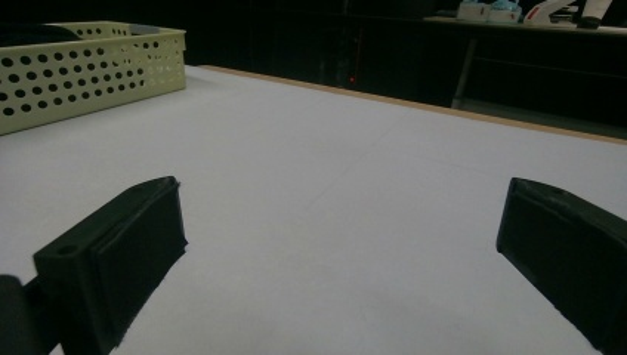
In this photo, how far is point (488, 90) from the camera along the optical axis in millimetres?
1517

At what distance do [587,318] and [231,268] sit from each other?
155 millimetres

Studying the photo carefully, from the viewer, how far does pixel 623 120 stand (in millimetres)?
1334

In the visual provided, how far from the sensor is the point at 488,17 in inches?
41.74

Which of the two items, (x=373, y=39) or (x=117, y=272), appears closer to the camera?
(x=117, y=272)

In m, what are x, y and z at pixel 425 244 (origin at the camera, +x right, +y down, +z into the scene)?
(0.071, 0.043, 0.204)

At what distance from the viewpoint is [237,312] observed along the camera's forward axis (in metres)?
0.157

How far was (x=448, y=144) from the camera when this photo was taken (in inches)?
13.62

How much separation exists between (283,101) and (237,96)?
0.229 ft

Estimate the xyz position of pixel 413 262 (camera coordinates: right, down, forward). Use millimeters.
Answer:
(60, 51, 191)

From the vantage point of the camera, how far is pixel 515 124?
16.57 inches

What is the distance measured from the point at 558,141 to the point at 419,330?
1.099 feet

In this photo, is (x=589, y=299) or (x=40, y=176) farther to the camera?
(x=40, y=176)

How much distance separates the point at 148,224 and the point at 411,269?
15.2 cm

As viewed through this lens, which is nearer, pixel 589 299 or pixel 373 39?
pixel 589 299

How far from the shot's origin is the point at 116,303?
62 millimetres

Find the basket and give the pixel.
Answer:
(82, 70)

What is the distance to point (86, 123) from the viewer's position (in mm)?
362
